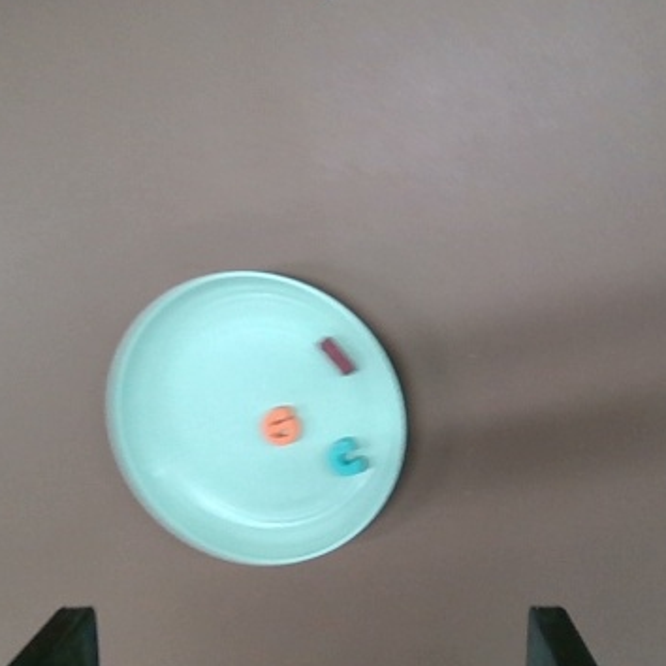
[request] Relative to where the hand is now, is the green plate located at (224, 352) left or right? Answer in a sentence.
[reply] I'd say left.
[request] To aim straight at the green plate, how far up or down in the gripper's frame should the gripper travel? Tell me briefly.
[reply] Should be 3.0 cm up.
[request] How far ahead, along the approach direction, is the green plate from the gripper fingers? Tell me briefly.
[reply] 32.2 cm forward.
